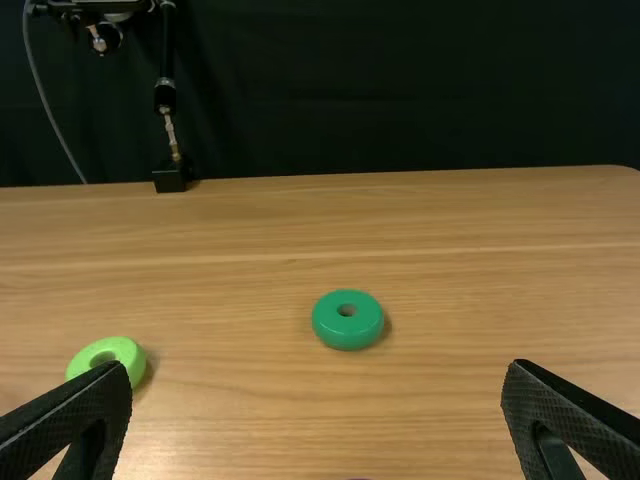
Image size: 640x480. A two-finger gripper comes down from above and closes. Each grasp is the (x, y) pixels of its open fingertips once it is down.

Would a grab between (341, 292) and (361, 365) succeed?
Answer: Yes

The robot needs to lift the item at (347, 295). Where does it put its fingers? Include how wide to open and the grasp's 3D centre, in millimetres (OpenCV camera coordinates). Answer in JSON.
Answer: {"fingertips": [[300, 325], [396, 327]], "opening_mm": 79, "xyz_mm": [28, 70, 322]}

